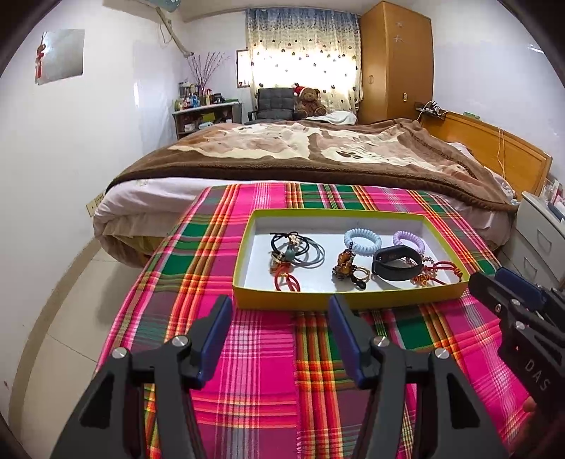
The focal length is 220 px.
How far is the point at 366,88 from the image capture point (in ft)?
6.22

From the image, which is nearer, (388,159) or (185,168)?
(185,168)

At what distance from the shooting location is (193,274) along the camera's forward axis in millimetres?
251

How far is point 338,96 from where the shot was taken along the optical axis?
7.033 feet

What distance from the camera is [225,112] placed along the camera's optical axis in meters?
2.16

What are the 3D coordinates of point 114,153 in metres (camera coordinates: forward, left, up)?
(1.184, 1.240, 0.674)

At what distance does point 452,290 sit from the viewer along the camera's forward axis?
19.0 cm

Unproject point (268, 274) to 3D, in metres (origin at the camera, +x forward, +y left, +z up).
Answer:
(0.251, 0.013, -0.036)

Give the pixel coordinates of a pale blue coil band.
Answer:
[363, 240]

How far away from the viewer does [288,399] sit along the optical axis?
0.14m

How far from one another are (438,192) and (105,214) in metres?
1.10

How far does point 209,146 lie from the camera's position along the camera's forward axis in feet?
2.78

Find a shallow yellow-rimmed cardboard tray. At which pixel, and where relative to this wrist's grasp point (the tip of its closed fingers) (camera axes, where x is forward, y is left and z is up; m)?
[247, 244], offset (0.140, 0.040, 0.033)

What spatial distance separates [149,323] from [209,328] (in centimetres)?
16.0

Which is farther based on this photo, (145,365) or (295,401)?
(295,401)

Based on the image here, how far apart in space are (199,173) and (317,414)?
645 mm

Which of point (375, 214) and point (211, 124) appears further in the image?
point (211, 124)

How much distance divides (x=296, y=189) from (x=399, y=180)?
0.35 m

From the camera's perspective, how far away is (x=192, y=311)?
0.679ft
